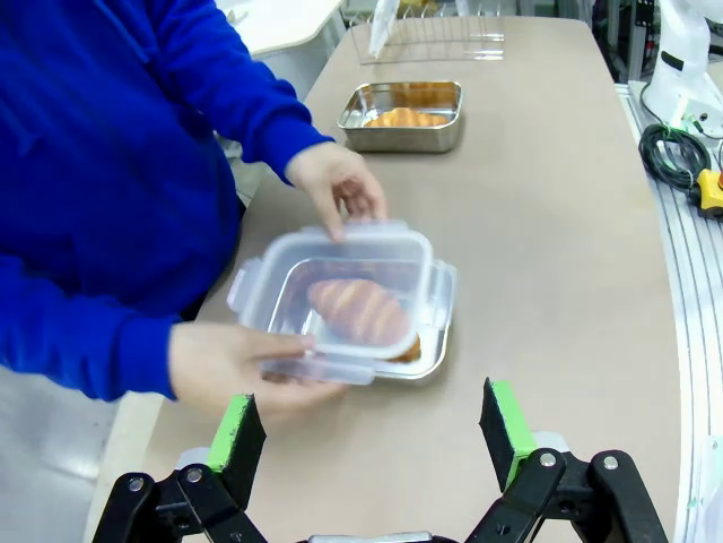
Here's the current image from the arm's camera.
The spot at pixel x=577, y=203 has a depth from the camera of 47.6 cm.
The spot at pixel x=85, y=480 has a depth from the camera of 136.7 cm.
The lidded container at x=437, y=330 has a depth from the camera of 39.4 cm.
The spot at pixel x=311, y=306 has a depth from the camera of 44.1 cm.
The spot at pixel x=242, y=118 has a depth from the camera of 42.5 cm.
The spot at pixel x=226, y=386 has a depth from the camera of 31.3 cm.
